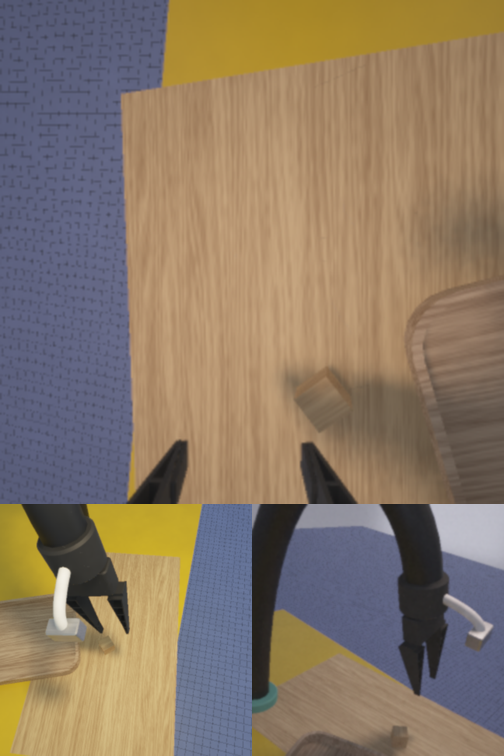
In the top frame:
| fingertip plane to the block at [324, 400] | 8.5 centimetres |
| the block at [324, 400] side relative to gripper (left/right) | right |
